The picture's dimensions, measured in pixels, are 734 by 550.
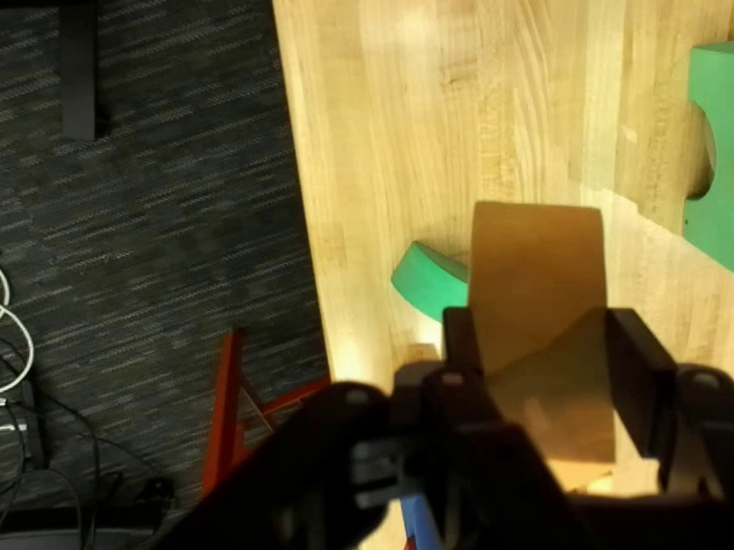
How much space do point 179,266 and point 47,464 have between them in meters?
0.626

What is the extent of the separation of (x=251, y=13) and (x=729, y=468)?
4.502 ft

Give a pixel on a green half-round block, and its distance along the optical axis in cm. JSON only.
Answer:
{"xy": [430, 282], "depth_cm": 45.4}

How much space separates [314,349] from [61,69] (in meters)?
0.812

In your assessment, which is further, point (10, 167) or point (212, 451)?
point (10, 167)

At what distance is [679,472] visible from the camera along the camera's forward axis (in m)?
0.111

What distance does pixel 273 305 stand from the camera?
1.549 metres

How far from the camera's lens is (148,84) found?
1329 millimetres

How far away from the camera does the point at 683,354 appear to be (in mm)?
541

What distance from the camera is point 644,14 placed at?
1.385 feet

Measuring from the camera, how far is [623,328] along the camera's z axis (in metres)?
0.148

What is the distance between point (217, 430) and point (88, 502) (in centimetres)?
62.1

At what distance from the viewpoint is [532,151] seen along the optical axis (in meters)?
0.456

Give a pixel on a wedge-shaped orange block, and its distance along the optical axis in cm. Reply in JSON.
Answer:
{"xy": [540, 272], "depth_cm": 17.1}

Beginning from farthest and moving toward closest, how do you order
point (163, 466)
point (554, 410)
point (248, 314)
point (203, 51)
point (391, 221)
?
point (163, 466), point (248, 314), point (203, 51), point (391, 221), point (554, 410)

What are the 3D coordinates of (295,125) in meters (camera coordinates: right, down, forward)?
(-0.048, -0.103, 0.439)

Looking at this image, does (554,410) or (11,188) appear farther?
(11,188)

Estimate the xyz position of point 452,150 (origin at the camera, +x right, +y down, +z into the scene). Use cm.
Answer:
(6.2, -9.0, 45.1)

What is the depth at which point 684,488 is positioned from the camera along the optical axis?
106 mm
